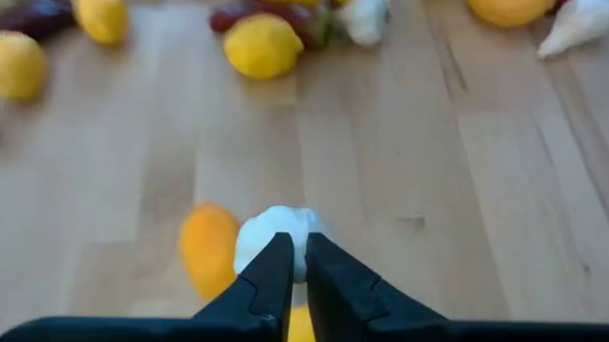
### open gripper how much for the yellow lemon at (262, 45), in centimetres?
6.2cm

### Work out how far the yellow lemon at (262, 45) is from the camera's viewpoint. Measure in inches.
12.3in

